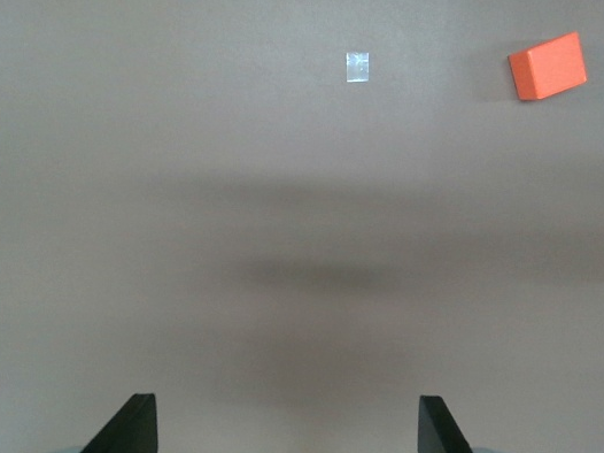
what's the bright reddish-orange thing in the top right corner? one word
block
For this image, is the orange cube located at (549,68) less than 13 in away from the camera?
Nope
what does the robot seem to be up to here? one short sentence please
it looks like the gripper is open above a surface, possibly about to pick something up.
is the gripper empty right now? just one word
yes
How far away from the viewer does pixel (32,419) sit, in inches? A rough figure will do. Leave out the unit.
25
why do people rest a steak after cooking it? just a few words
so the juices stay in
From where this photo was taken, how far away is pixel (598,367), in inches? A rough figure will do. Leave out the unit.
22
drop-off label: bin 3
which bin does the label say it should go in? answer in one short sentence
it should go in bin 3.
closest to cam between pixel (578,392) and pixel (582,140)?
pixel (582,140)
